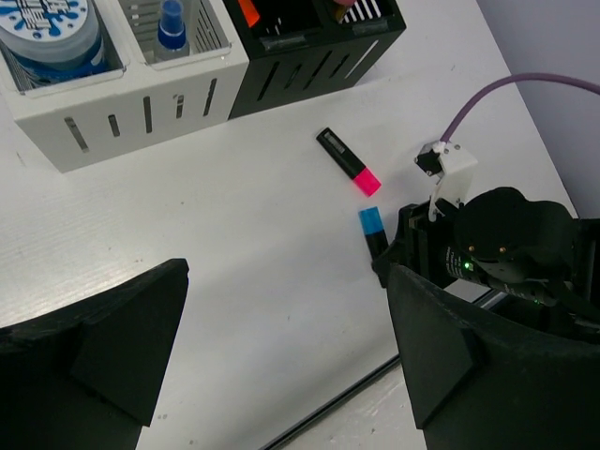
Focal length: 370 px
Input: State whether the pink-capped highlighter at pixel (350, 162) appears left or right of the gripper.
Output: I'm going with right.
Input: Left or right of the claw is the blue-white disc at pixel (48, 33)?
Output: Left, no doubt.
Input: distance from fingertips to the blue-capped tube at pixel (171, 24)?
Output: 24.9 cm in a straight line.
Input: Determine the axial distance between the fingertips and the blue-white disc at pixel (48, 33).
Output: Around 16.6 cm to go.
Input: If the end effector travels 20 cm straight along where it's pointed, does it stop short of the pink-capped highlighter at pixel (350, 162)? True or false?
Output: true
